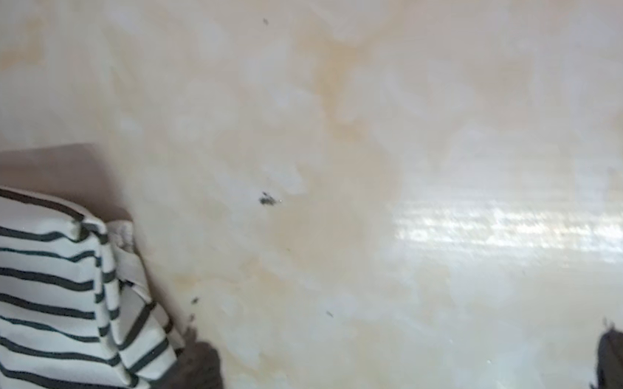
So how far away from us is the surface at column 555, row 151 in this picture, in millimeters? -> about 150 mm
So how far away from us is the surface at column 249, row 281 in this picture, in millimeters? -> about 268 mm
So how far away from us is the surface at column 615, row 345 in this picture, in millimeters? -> about 87 mm
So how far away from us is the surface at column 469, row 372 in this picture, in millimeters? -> about 225 mm
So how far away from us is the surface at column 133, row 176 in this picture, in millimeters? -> about 268 mm
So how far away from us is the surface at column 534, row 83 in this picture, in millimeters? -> about 141 mm
